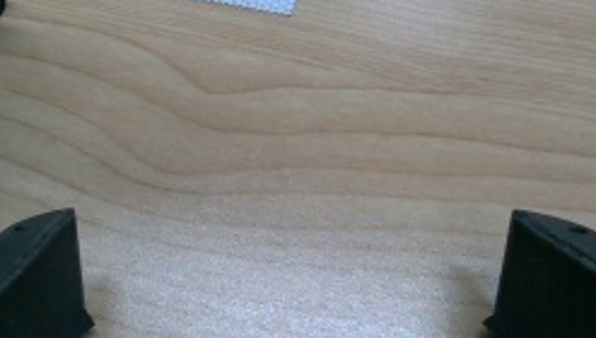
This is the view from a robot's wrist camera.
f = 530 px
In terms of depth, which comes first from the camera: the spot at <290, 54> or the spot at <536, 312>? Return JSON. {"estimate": "spot at <536, 312>"}
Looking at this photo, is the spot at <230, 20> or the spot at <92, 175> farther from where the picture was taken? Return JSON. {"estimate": "spot at <230, 20>"}
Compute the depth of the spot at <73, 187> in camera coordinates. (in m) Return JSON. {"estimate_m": 0.111}
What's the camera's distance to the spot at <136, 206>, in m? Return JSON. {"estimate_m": 0.109}
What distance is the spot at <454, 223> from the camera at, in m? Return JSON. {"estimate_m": 0.114}
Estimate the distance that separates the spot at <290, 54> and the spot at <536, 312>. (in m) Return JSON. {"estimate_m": 0.084}
